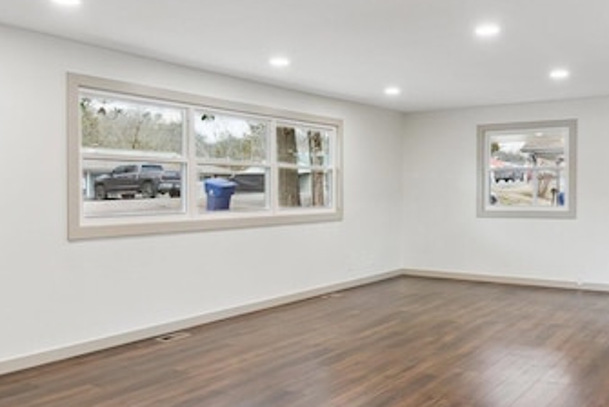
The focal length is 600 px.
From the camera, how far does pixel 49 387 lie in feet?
13.6

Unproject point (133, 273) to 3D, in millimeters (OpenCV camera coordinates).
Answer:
(-1453, 598, 5325)

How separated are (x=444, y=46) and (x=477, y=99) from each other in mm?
2943

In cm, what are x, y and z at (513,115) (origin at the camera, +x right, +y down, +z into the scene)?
(288, -121, 793)

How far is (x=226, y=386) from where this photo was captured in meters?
4.06

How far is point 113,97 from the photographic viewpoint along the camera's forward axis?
5.24 m

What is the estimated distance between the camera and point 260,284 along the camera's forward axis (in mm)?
6575

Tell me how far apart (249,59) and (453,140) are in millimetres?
4097

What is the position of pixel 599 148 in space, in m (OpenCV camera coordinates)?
(3.76, -0.71, 7.27)

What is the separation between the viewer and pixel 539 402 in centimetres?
354

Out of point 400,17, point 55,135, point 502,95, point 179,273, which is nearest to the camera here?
point 400,17

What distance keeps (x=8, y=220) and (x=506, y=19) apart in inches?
150

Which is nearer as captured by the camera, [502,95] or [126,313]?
[126,313]

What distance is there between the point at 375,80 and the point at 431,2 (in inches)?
106

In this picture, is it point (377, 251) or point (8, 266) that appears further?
point (377, 251)

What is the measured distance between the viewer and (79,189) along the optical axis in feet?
16.1

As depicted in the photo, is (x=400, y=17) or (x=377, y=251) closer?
(x=400, y=17)

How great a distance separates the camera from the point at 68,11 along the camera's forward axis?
4097mm

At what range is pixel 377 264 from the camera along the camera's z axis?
27.9 feet

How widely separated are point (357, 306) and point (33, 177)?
3.58 meters

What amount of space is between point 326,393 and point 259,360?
916mm

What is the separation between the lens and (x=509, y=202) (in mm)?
8131

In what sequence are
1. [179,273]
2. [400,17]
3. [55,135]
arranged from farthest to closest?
[179,273] → [55,135] → [400,17]
